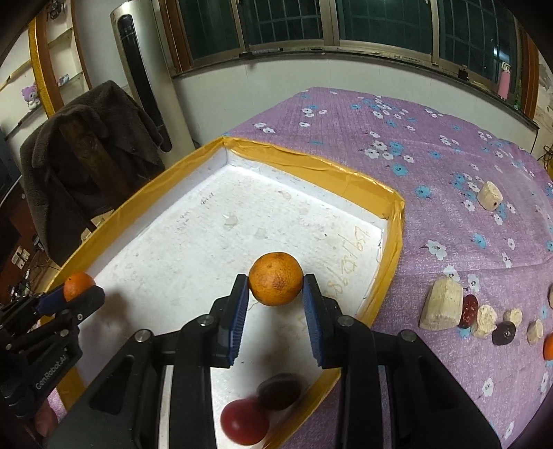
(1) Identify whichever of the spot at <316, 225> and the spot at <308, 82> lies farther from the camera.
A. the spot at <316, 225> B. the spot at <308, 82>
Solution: B
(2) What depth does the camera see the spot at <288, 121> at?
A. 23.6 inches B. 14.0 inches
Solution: B
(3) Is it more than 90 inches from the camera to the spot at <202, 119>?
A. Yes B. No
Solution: B
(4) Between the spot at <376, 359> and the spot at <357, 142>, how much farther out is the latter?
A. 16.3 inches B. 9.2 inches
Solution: B
